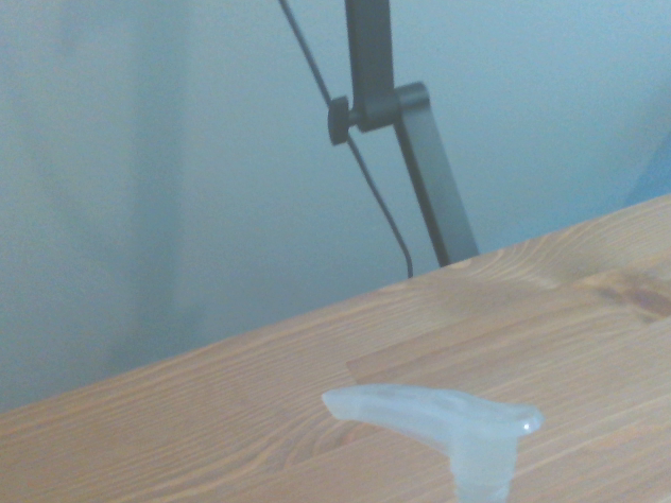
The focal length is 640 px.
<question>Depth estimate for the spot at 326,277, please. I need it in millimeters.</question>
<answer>870</answer>
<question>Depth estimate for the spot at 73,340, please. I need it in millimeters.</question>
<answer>757</answer>
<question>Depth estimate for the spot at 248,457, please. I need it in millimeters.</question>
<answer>300</answer>
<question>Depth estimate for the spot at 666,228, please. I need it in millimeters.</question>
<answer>439</answer>
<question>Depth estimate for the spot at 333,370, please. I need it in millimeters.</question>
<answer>339</answer>
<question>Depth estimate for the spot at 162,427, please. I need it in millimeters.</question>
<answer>313</answer>
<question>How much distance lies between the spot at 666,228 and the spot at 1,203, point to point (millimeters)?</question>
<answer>571</answer>
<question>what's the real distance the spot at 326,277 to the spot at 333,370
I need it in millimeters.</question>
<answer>532</answer>
